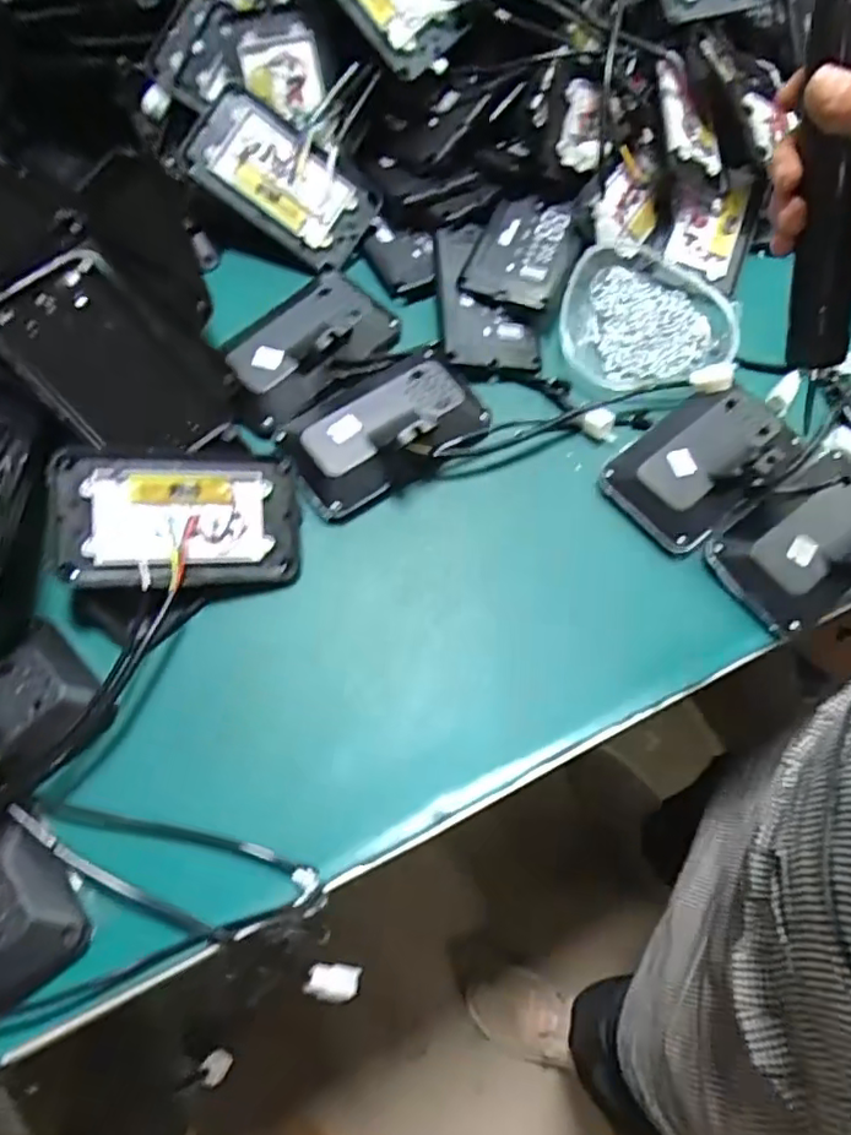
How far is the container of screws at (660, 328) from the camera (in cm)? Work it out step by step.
Endpoints: (558, 322), (740, 322)
Actual size ≈ 15.7 cm
Size in pixels = 740 - 558 = 182 px
Focal length ≈ 710 px
Depth = focal length × actual size / size in pixels = 710 × 15.7 / 182 = 61.2 cm
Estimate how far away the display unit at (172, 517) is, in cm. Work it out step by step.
Endpoints: (50, 518), (300, 518)
Actual size ≈ 17.3 cm
Size in pixels = 300 - 50 = 250 px
Depth = focal length × actual size / size in pixels = 710 × 17.3 / 250 = 49.1 cm
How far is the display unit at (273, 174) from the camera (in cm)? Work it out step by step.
Endpoints: (198, 124), (359, 242)
Actual size ≈ 17.5 cm
Size in pixels = √((359 - 198)² + (242 - 124)²) = 200 px
Depth = focal length × actual size / size in pixels = 710 × 17.5 / 200 = 62.1 cm
